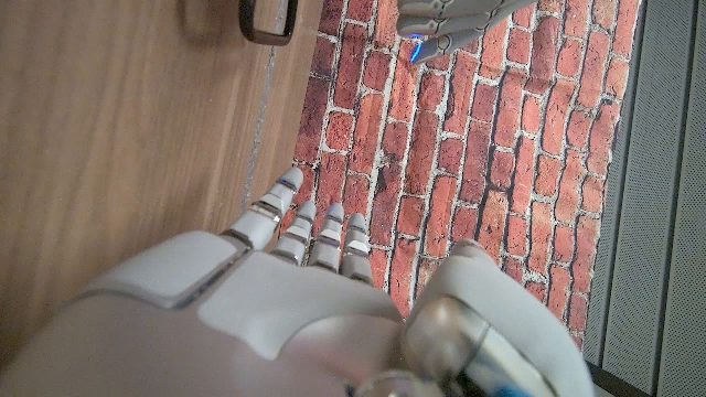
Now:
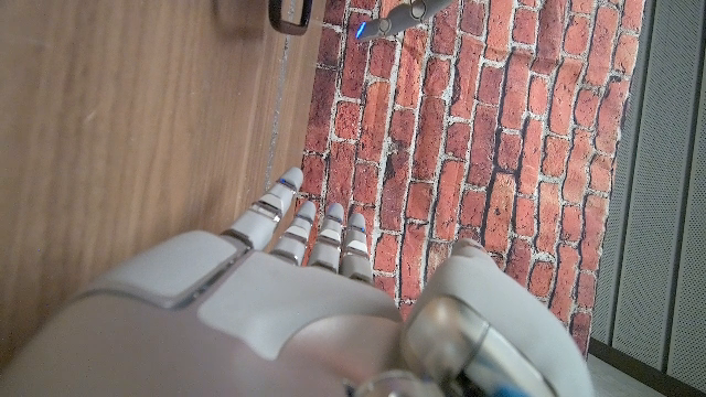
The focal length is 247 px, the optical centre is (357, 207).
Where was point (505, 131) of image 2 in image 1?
[499, 149]
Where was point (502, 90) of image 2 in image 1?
[496, 108]
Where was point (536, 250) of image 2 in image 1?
[528, 270]
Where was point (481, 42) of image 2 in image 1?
[476, 59]
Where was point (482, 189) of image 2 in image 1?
[474, 206]
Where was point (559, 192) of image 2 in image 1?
[552, 212]
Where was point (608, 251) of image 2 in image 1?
[599, 275]
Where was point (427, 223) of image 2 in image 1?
[418, 238]
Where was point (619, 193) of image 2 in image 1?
[609, 215]
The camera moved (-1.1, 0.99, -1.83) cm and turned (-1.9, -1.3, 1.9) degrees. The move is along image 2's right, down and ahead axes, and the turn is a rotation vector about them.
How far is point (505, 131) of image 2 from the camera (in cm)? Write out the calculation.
Match in image 1: (499, 149)
Lens distortion: small
Corrected for the turn = (499, 149) rotated by (1.9, 1.3, -1.9) degrees = (506, 135)
Disparity in y = 135 - 131 = 4 px, too small to triangulate
Estimated depth: about 62.9 cm
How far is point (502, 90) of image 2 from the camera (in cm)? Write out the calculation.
Match in image 1: (496, 108)
Lens distortion: small, but non-square pixels can throw off triangulation
Estimated depth: about 62.6 cm
